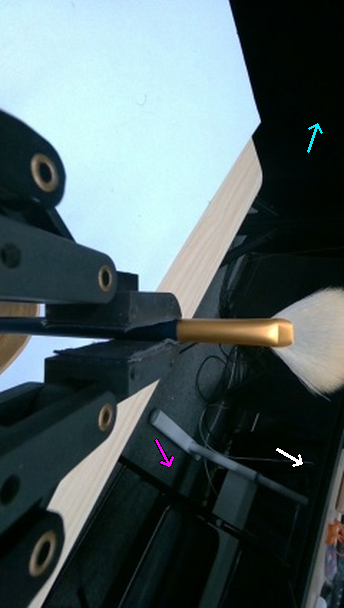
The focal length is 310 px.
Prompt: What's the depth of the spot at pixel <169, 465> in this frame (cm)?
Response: 151.3 cm

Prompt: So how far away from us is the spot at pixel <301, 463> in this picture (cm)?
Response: 151.9 cm

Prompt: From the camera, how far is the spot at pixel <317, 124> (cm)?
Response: 111.0 cm

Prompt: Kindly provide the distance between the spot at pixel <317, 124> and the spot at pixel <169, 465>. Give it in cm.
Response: 158.1 cm

